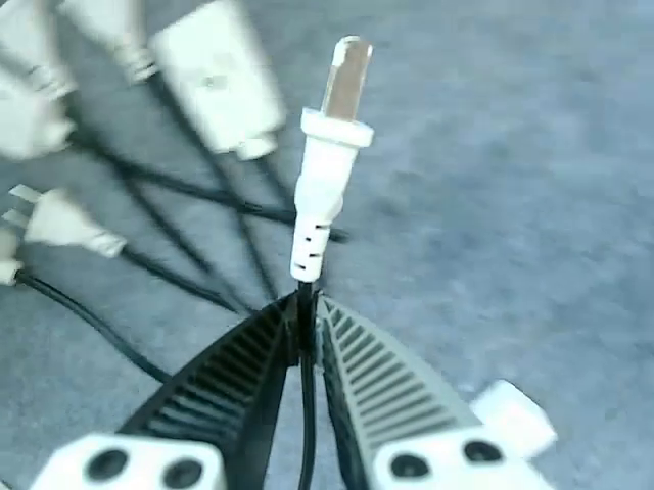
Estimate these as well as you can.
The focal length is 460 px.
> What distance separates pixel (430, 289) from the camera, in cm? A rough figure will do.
21 centimeters.
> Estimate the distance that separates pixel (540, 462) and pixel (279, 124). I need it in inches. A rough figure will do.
8 inches.
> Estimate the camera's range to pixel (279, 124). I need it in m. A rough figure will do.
0.19 meters.
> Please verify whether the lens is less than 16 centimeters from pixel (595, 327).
No.
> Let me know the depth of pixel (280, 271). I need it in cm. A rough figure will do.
21 centimeters.
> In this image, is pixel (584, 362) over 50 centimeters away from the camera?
No.
